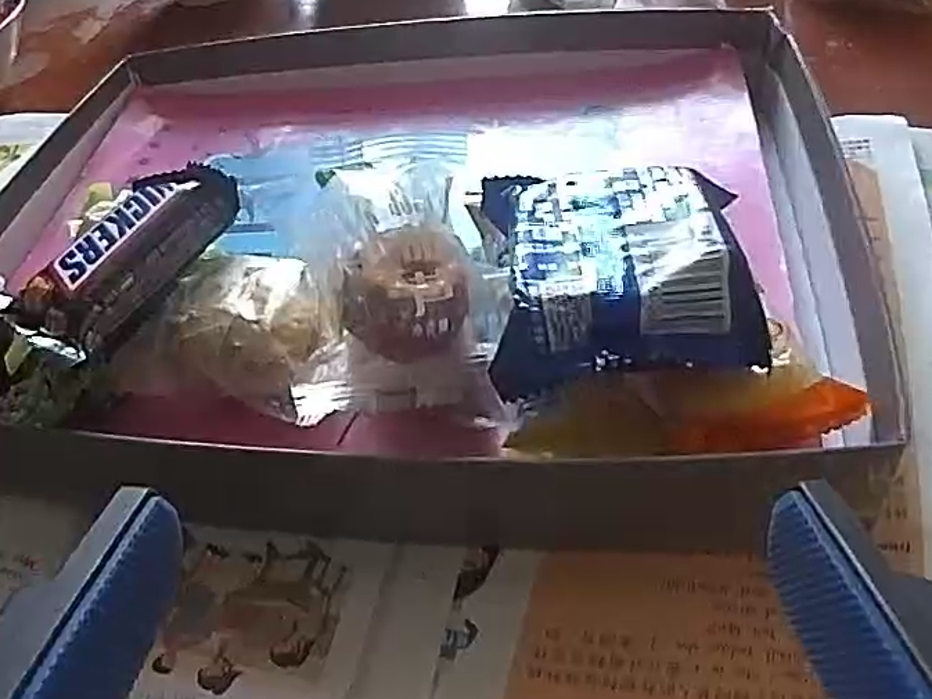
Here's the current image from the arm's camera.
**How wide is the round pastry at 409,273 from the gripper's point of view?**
roughly 30 millimetres

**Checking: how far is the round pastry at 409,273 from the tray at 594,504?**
roughly 67 millimetres

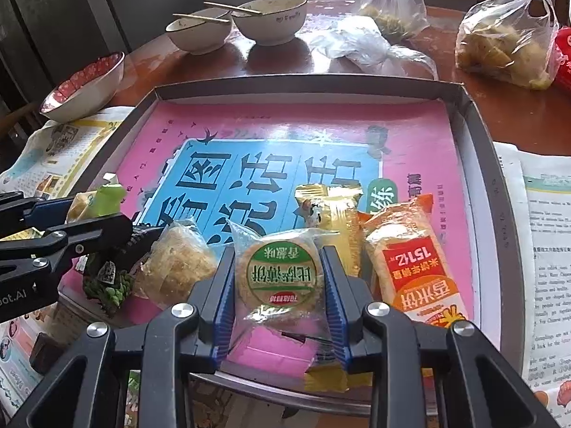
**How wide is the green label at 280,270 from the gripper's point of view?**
roughly 25 millimetres

